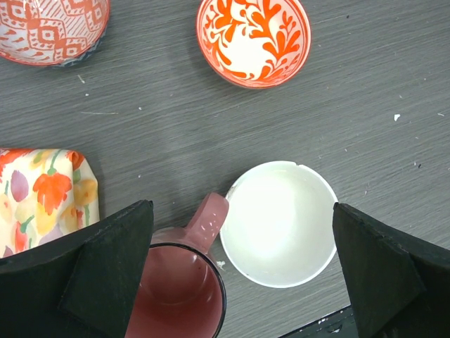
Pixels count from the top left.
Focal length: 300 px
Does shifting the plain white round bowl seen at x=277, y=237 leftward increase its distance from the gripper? No.
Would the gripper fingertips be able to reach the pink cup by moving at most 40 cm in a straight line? Yes.
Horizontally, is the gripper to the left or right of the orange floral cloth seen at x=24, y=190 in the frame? Right.
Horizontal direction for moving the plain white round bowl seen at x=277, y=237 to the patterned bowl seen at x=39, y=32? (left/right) Left.
